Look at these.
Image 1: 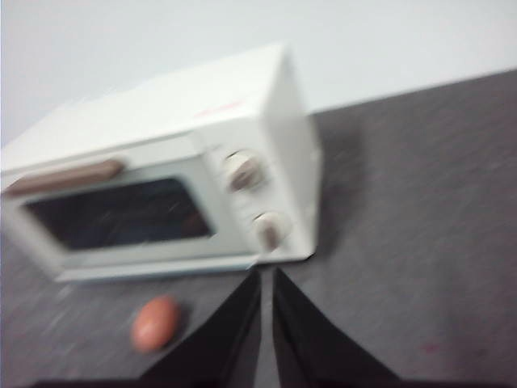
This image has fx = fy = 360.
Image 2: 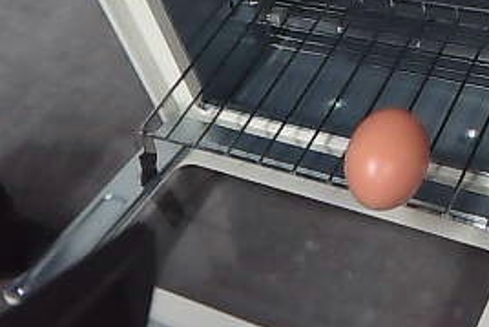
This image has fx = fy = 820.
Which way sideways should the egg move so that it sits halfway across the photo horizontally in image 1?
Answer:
right
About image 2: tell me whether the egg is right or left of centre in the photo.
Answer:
right
